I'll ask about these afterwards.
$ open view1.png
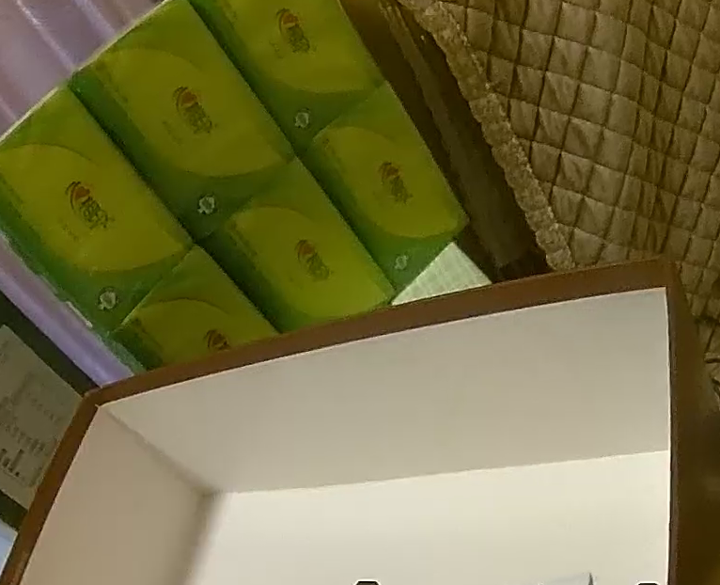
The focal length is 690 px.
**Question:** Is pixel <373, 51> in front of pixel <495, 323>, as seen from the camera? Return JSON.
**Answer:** {"value": false}

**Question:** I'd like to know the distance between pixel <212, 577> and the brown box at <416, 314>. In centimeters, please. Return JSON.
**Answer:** {"value_cm": 23.4}

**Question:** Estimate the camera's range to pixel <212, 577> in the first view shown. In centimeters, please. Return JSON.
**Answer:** {"value_cm": 40.6}

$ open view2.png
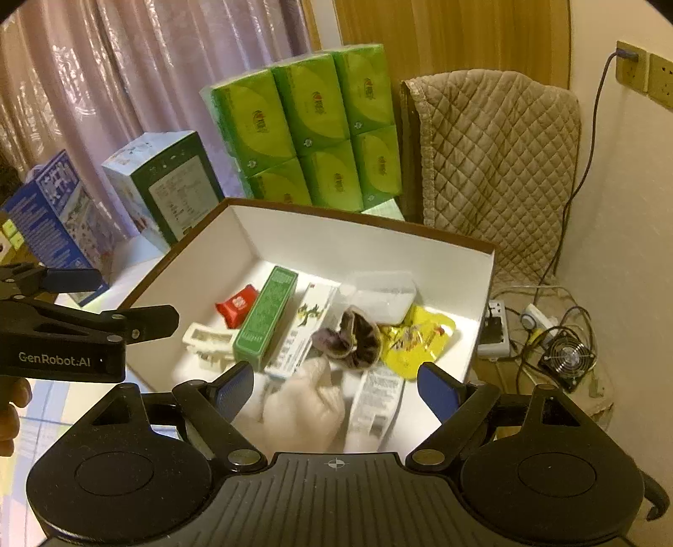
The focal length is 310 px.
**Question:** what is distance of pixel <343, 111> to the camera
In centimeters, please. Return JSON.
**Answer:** {"value_cm": 38.4}

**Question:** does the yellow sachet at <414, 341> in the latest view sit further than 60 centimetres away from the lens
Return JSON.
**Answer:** {"value": false}

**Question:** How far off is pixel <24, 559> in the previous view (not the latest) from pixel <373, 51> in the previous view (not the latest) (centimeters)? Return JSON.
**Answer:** {"value_cm": 42.1}

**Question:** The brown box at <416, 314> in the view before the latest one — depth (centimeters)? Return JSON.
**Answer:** {"value_cm": 28.6}

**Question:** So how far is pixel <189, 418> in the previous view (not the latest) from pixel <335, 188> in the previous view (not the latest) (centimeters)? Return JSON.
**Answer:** {"value_cm": 17.6}

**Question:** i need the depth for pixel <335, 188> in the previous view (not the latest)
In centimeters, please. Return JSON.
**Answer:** {"value_cm": 46.7}

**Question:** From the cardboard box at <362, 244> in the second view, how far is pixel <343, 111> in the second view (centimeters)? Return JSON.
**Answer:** {"value_cm": 20.4}

